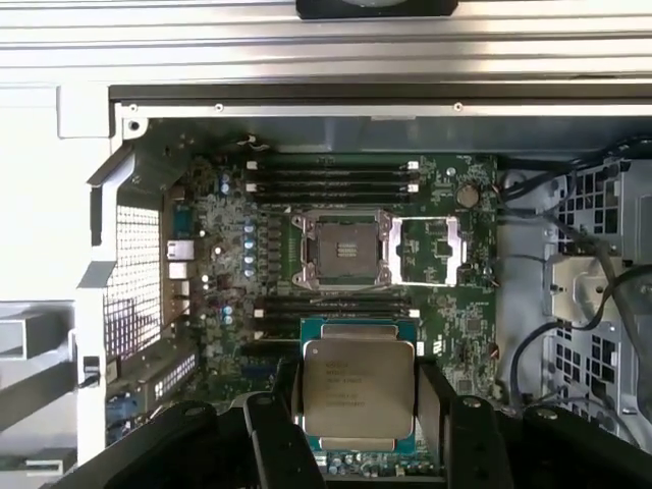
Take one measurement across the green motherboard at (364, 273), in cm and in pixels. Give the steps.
True size ≈ 27.5 cm
Endpoints: (201, 281), (492, 268)
Size in pixels = sqrt((492 - 201)^2 + (281 - 268)^2) = 291 px
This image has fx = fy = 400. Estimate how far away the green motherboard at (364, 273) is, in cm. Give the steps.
Distance from the camera = focal length * true size / size in pixels = 400 * 27.5 / 291 = 37.8 cm
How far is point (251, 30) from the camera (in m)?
0.23
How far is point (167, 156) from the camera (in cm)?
29.5
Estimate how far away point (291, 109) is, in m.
0.23
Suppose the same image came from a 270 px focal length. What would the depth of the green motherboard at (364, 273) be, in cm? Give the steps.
Distance from the camera = focal length * true size / size in pixels = 270 * 27.5 / 291 = 25.5 cm
